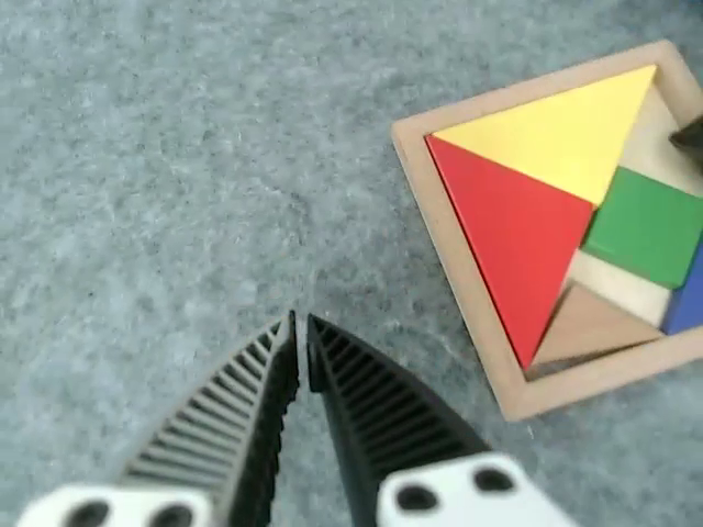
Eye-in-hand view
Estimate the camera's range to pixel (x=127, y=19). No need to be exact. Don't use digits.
two hundred three millimetres
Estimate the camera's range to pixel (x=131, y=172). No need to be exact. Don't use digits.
one hundred eighty-five millimetres
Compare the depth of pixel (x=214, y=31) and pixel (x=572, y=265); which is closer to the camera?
pixel (x=572, y=265)
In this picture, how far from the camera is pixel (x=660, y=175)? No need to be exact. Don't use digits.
one hundred eighty-one millimetres
